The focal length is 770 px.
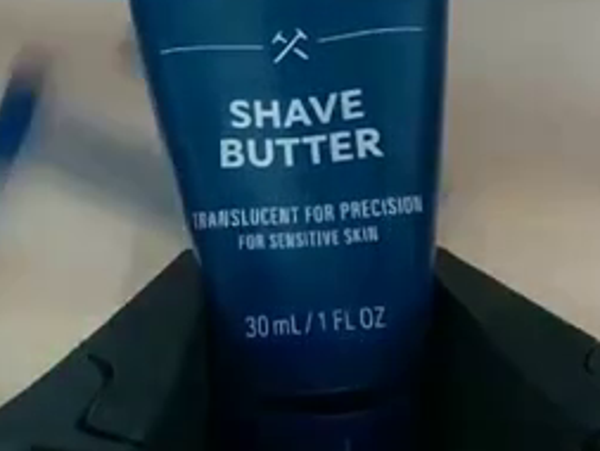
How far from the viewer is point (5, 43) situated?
26.6cm

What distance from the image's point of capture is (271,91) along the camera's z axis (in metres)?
0.074

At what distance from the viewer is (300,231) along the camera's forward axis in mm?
79

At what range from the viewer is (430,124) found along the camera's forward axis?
7.9cm

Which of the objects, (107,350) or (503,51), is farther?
(503,51)

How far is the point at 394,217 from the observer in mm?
80

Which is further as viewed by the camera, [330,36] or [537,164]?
[537,164]

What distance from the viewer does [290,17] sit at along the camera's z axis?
71 mm

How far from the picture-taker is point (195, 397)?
0.082 metres

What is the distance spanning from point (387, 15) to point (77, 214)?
0.696 feet

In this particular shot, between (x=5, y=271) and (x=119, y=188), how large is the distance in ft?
0.172

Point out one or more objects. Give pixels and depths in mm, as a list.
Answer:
- dark blue tube (283, 93): 74 mm

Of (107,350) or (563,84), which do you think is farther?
(563,84)

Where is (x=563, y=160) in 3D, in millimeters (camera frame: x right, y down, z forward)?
(80, -20, 239)

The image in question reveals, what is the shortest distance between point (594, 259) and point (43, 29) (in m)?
0.197

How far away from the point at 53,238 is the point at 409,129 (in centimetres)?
21.4

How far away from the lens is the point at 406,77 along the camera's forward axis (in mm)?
75

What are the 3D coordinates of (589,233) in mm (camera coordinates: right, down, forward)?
(87, 2, 239)
